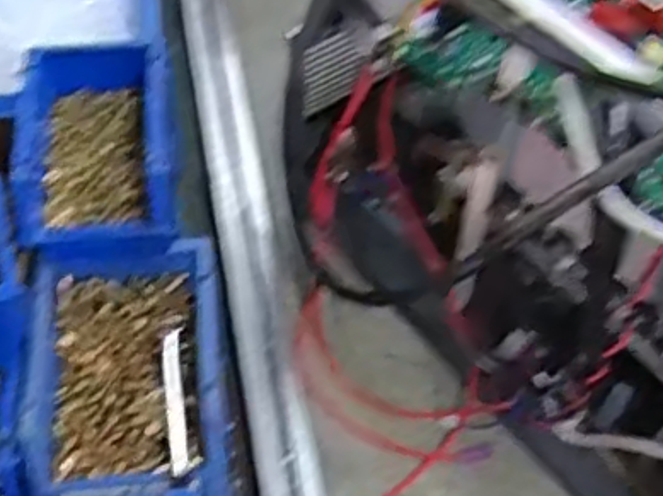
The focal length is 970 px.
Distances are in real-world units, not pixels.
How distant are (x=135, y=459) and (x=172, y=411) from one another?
0.039 meters

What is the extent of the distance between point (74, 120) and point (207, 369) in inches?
9.01

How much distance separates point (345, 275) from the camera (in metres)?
0.751

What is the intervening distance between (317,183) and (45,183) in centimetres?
20.6

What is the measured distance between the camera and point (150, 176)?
63.9 cm

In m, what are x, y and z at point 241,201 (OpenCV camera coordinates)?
(-0.078, -0.040, 0.839)

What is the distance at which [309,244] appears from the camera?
0.754 metres

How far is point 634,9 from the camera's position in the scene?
60.2 cm

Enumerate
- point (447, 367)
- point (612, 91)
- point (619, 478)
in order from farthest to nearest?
point (447, 367) → point (619, 478) → point (612, 91)

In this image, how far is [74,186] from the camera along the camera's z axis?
691 millimetres

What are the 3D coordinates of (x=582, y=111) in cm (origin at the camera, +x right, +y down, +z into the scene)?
(13.6, -7.4, 54.0)

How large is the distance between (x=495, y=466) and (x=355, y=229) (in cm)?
21.7

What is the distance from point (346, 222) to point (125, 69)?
0.211m

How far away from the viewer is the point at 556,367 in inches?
28.24

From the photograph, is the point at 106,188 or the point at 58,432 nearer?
the point at 58,432

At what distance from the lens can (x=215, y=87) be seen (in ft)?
3.027

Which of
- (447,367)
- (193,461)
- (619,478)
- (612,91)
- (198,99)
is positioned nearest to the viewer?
(612,91)

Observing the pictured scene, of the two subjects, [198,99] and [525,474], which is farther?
[198,99]

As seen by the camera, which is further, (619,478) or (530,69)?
(619,478)

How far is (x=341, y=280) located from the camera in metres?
0.750

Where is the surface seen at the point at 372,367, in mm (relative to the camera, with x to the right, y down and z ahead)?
(31, 91, 743)

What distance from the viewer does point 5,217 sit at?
1.986ft

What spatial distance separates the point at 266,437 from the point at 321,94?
0.259 metres
